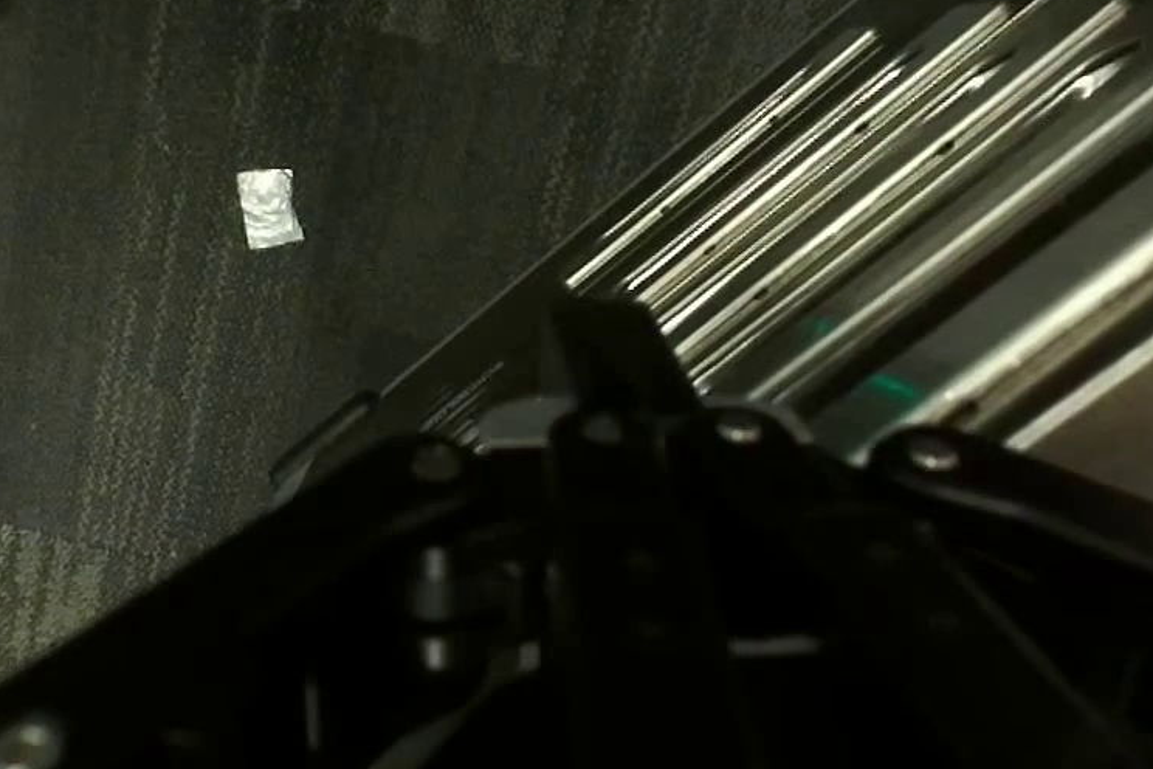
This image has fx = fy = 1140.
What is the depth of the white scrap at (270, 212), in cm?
105.3
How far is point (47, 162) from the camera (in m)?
1.063
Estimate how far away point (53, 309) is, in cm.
108.7
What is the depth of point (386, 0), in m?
1.018
